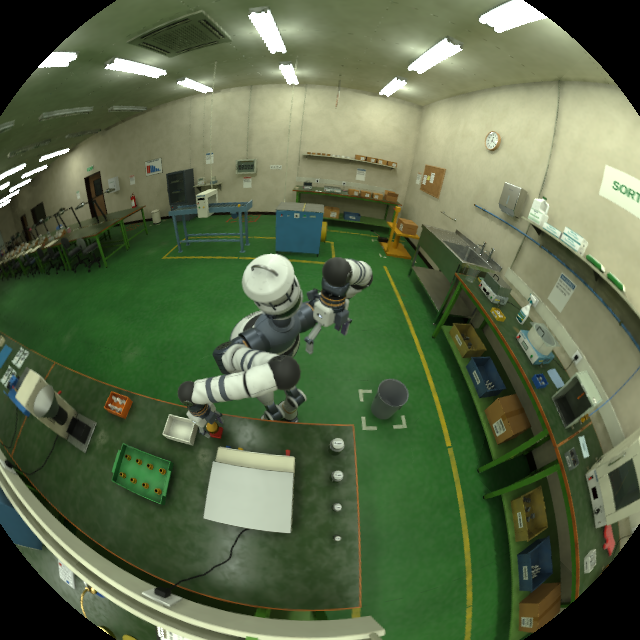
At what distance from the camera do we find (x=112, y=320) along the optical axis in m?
2.06

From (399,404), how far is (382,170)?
16.824 feet

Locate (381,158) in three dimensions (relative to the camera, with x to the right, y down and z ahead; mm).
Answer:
(1430, -3755, 4258)

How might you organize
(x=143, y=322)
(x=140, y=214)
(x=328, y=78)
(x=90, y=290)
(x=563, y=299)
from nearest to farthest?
1. (x=563, y=299)
2. (x=143, y=322)
3. (x=90, y=290)
4. (x=328, y=78)
5. (x=140, y=214)

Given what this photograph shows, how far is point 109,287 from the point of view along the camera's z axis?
2.55 m

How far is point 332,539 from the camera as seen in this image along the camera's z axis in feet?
1.57

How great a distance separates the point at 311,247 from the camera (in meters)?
3.47

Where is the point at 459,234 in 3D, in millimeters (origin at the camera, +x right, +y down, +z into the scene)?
(2080, -1275, 2803)

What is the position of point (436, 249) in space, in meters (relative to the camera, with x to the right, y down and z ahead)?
(1.463, -0.885, 2.521)

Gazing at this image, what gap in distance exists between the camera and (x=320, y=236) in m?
3.34

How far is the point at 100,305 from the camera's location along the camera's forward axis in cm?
222.6

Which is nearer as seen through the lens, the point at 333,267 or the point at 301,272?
the point at 333,267

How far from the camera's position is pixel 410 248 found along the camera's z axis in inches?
175.87

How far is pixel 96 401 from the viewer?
658 mm

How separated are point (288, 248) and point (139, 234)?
4256 millimetres

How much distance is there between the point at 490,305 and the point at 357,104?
4.99 m

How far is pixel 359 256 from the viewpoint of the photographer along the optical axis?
3.79 meters

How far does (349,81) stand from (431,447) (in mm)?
5840

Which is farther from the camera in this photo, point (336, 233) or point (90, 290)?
point (336, 233)

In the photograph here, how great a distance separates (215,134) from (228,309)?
468.4 centimetres

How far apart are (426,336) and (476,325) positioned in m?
0.81

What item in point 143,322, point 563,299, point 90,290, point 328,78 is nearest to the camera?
point 563,299
